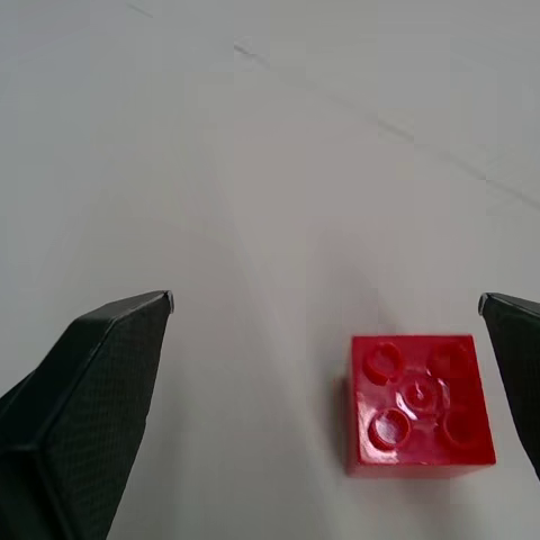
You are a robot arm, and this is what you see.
1. Jaw opening for the small red studded plastic brick?
Around 0.032 m across.
2. What depth would a depth sensor at the camera report for the small red studded plastic brick?
Somewhere near 0.108 m.
